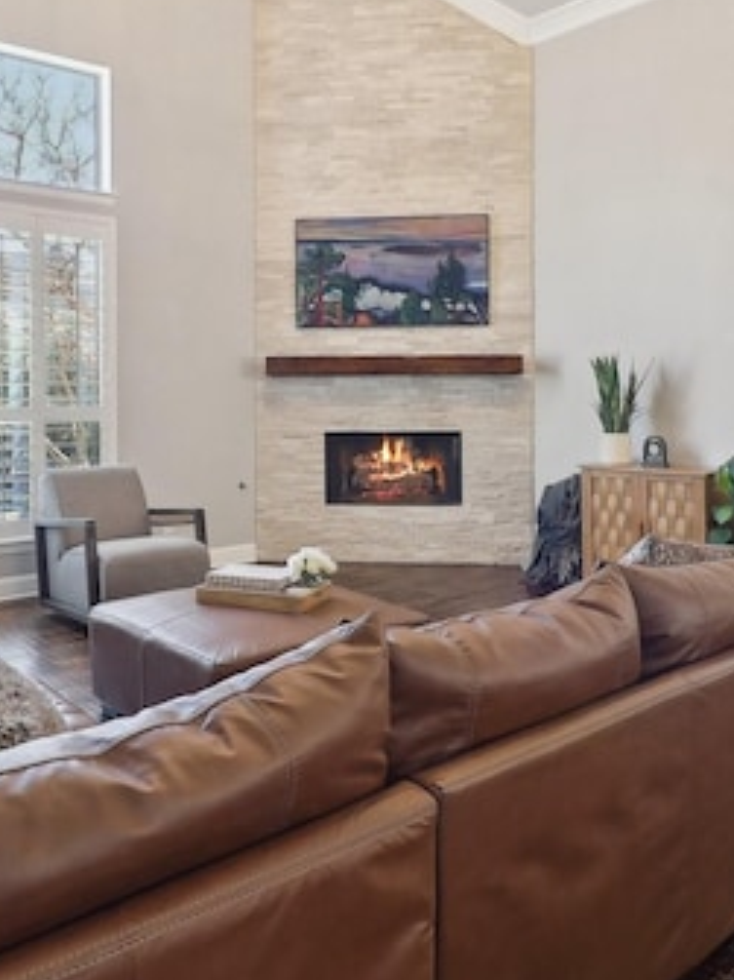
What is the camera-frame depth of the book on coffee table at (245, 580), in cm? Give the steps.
Opposite edges: (206, 575), (288, 580)
Actual size across the line of sight ≈ 32.1 cm
Apparent size = sqrt((288 - 206)^2 + (580 - 575)^2) = 82 px
Focal length ≈ 910 px
Distance from the camera = focal length * actual size / apparent size = 910 * 32.1 / 82 = 356.2 cm
